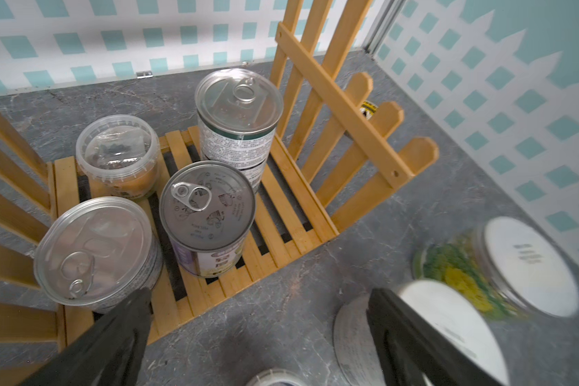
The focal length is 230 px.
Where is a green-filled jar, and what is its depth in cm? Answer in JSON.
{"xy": [499, 263], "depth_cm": 21.0}
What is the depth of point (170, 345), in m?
0.213
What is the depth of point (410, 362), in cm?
7.7
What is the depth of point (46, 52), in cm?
34.3
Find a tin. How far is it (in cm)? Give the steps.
Position in the image: (209, 197)
Edges: (168, 235), (255, 198)
Apparent size = sqrt((255 - 168)**2 + (235 - 198)**2) = 95 px
Real size ~ 7.1 cm
Depth = focal length * real size / apparent size = 230 * 7.1 / 95 = 17.2 cm
